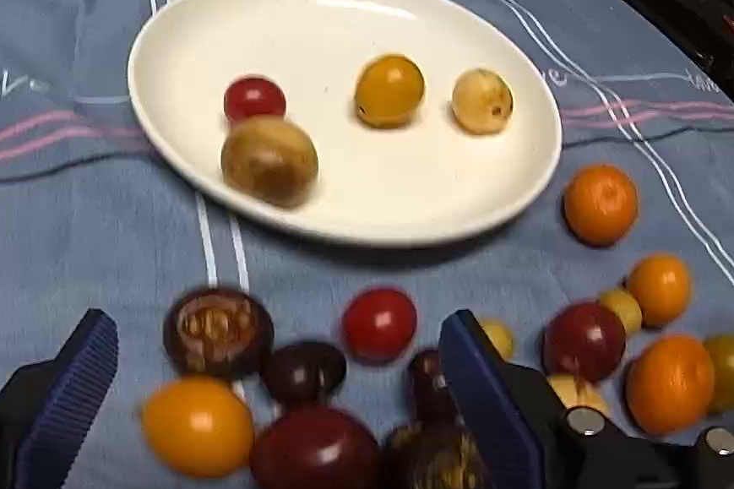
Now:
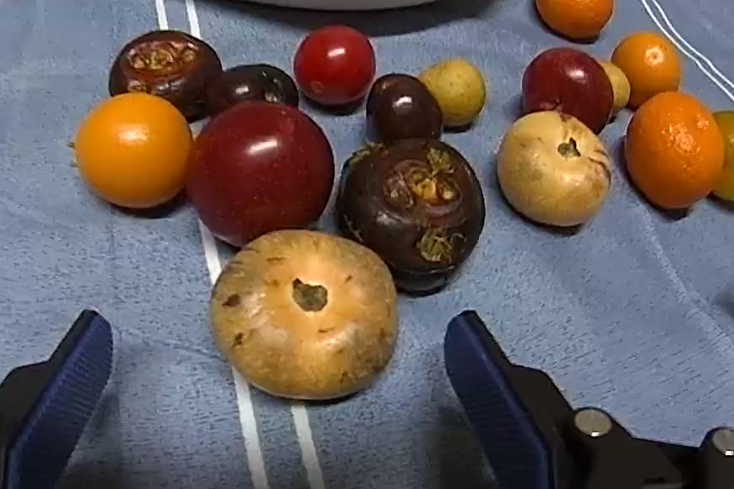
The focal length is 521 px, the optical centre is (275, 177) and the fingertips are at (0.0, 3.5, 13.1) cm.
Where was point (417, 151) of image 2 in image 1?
[451, 442]
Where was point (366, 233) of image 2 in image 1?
out of view
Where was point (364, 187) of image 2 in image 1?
[404, 474]
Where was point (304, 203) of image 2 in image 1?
out of view
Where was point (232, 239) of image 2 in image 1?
out of view
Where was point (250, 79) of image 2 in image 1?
[305, 360]
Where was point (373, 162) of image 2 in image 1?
[413, 452]
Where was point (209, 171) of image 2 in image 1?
[273, 467]
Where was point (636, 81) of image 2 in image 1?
[648, 306]
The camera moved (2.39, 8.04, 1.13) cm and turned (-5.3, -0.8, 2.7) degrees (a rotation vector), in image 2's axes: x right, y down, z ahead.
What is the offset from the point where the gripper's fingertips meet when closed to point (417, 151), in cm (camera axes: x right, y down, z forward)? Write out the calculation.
In image 1: (451, 442)
Lens distortion: too large to triangulate
Depth ≈ 14.9 cm
Right of the camera = (x - centre x) * depth / focal length = (417 - 275) * 14.9 / 521 = 4.1 cm
Down from the camera = (y - centre y) * depth / focal length = (151 - 177) * 14.9 / 521 = -0.7 cm
Offset = (right, down, depth) - fingertips = (4.1, -0.7, 14.9) - (0.0, 3.5, 13.1) = (4.1, -4.2, 1.8) cm
Between the fingers? no
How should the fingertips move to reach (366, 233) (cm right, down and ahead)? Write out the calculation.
In image 1: out of view, so can't triangulate
Depth ≈ 13.9 cm
Right of the camera = (x - centre x) * depth / focal length = (366 - 275) * 13.9 / 521 = 2.4 cm
Down from the camera = (y - centre y) * depth / focal length = (233 - 177) * 13.9 / 521 = 1.5 cm
Offset = (right, down, depth) - fingertips = (2.4, 1.5, 13.9) - (0.0, 3.5, 13.1) = (2.4, -2.0, 0.8) cm
Between the fingers? maybe
